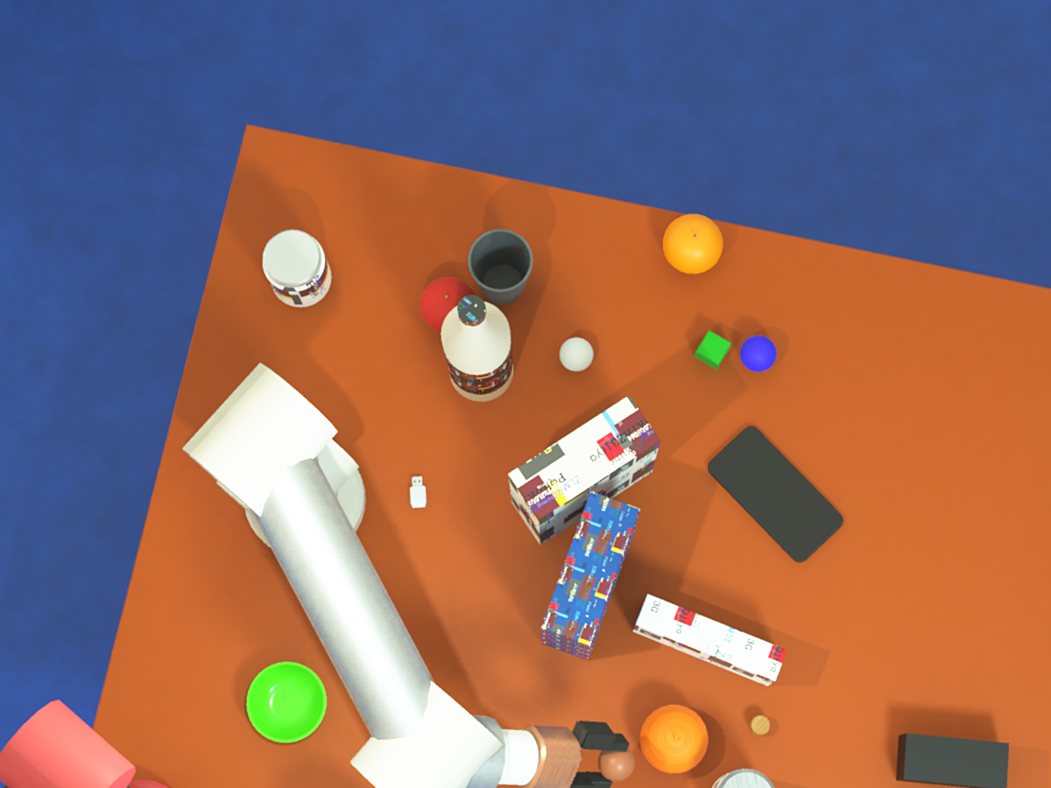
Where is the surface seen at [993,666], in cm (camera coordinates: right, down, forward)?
(53.7, 31.3, 245.2)

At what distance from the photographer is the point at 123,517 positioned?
3.325 metres

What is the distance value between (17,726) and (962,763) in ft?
5.066

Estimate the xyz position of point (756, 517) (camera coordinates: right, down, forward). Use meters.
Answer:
(0.268, 0.144, 2.482)

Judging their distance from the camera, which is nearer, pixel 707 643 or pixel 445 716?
pixel 445 716

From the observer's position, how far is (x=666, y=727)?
237.6 cm

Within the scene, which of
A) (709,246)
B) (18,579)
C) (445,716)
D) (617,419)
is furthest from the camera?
(18,579)

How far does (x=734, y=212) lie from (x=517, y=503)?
1.115 metres

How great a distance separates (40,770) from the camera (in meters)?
1.808

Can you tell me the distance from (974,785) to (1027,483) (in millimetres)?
363

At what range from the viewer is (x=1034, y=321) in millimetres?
2533

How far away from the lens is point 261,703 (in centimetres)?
244.5

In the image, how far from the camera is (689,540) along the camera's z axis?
2486mm

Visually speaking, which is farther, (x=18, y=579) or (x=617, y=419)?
(x=18, y=579)

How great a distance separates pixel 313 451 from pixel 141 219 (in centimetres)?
139.6

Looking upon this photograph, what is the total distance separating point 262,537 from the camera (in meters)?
2.460

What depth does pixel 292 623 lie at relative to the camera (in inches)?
97.36

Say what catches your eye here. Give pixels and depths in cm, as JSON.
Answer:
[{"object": "block", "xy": [712, 349], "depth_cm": 250.0}, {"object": "cup", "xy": [500, 265], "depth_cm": 255.2}]
